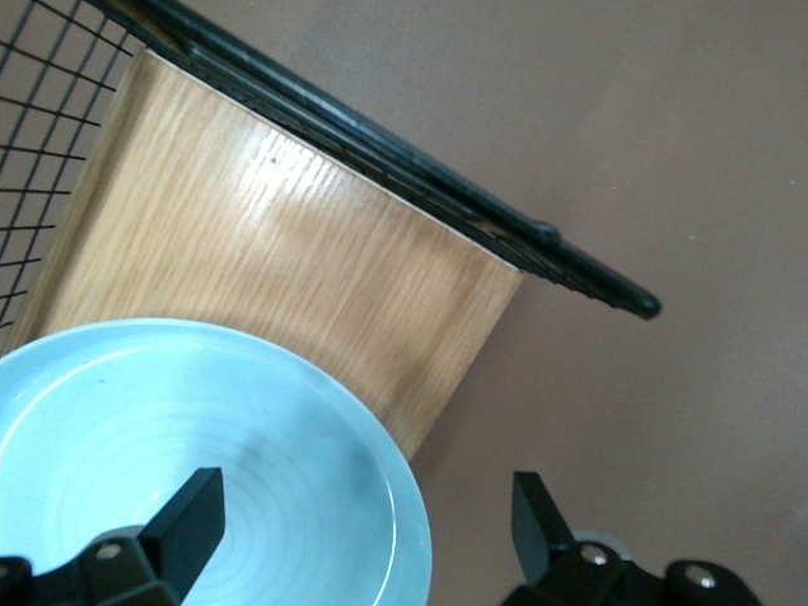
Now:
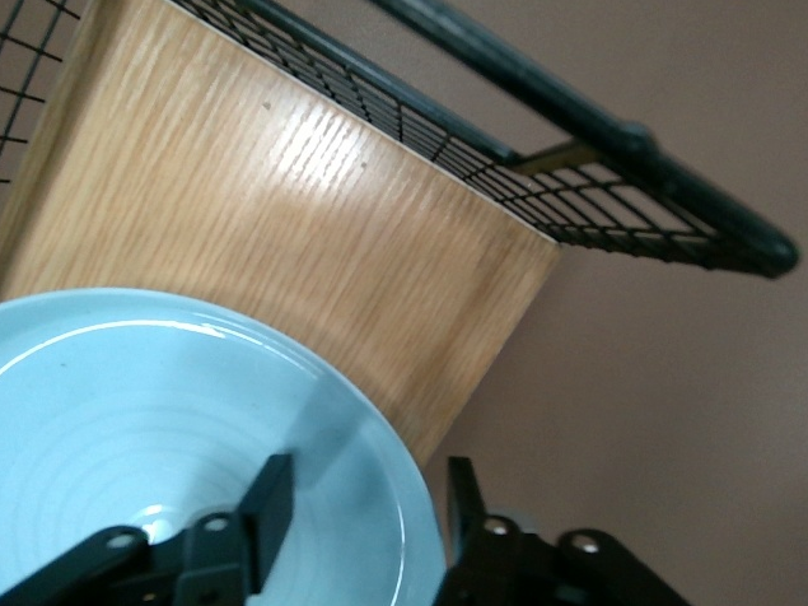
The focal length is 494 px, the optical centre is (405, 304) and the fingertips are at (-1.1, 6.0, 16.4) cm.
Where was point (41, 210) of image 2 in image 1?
[81, 251]
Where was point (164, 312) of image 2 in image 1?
[186, 336]
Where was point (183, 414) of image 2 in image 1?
[205, 421]
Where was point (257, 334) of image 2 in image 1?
[265, 352]
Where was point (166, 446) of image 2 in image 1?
[190, 448]
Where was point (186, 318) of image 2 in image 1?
[205, 340]
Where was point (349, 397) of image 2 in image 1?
[347, 403]
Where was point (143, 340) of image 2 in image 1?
[171, 359]
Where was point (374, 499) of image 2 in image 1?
[369, 490]
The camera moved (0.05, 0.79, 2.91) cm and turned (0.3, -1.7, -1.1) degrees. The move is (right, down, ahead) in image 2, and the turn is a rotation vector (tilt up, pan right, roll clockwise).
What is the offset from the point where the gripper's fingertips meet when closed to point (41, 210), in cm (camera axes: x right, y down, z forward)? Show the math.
Same point in image 1: (81, 251)
Lens distortion: small
Corrected for the turn = (81, 251) rotated by (-0.3, 1.7, 1.1) degrees = (103, 249)
Parallax in x = 103 − 41 = 62 px
Pixels from centre = 103 − 405 = -302 px
Depth = (focal length × move right − pixels from centre × move ahead) ÷ parallax = (494 × 0.05 − (-302) × 2.91) ÷ 62 = (24.7 − (-878.82)) ÷ 62 = 903.52 ÷ 62 = 14.6 cm
Right of the camera = (x − centre x) × depth ÷ focal length = (41 − 405) × 14.6 ÷ 494 = -10.8 cm
Down from the camera = (y − centre y) × depth ÷ focal length = (210 − 304) × 14.6 ÷ 494 = -2.8 cm
Offset = (right, down, depth) − fingertips = (-10.8, -2.8, 14.6) − (-1.1, 6.0, 16.4) = (-9.7, -8.8, -1.8) cm
Would the fingertips close on that exact spot? no
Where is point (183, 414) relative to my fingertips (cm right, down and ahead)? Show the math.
Same point in image 1: (205, 421)
Lens distortion: small
Corrected for the turn = (205, 421) rotated by (-0.3, 1.7, 1.1) degrees = (219, 419)
Parallax in x = 219 − 183 = 36 px
Pixels from centre = 219 − 405 = -186 px
Depth = (focal length × move right − pixels from centre × move ahead) ÷ parallax = (494 × 0.05 − (-186) × 2.91) ÷ 36 = (24.7 − (-541.26)) ÷ 36 = 565.96 ÷ 36 = 15.7 cm
Right of the camera = (x − centre x) × depth ÷ focal length = (183 − 405) × 15.7 ÷ 494 = -7.1 cm
Down from the camera = (y − centre y) × depth ÷ focal length = (414 − 304) × 15.7 ÷ 494 = 3.5 cm
Offset = (right, down, depth) − fingertips = (-7.1, 3.5, 15.7) − (-1.1, 6.0, 16.4) = (-6.0, -2.5, -0.7) cm
Would the fingertips close on that exact spot? no
